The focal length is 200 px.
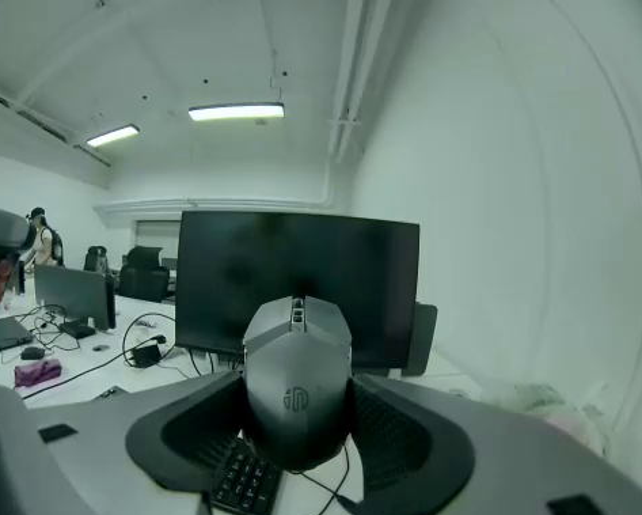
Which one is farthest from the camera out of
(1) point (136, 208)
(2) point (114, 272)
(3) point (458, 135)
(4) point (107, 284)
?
(1) point (136, 208)

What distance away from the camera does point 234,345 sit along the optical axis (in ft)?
1.496

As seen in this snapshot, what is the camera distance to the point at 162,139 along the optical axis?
10.008 feet

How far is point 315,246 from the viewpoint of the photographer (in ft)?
1.582

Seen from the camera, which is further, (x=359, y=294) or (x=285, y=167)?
(x=285, y=167)

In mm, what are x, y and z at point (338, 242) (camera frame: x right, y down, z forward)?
(42, -35, 486)

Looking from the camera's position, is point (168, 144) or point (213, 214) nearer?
point (213, 214)

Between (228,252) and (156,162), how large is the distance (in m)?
4.704

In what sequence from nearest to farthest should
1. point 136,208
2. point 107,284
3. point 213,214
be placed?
point 213,214, point 107,284, point 136,208

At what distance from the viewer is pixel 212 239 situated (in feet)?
1.537

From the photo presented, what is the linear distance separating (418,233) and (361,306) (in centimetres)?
23.2

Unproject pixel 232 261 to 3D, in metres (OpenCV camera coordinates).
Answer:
(-0.213, 0.007, 0.468)

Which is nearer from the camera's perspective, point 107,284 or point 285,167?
point 107,284

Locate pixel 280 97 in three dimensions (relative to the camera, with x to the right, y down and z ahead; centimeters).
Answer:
(-48.8, -216.6, 238.8)

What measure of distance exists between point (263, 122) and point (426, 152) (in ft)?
7.273

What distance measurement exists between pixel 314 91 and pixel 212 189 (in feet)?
7.763

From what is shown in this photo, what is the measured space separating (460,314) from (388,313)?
0.546m

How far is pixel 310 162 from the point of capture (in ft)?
11.198

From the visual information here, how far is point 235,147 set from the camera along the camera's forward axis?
3.364 metres

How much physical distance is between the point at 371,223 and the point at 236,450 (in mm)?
550

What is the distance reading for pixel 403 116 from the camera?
4.820ft

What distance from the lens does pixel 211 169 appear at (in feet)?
11.087

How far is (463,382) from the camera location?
0.579 meters
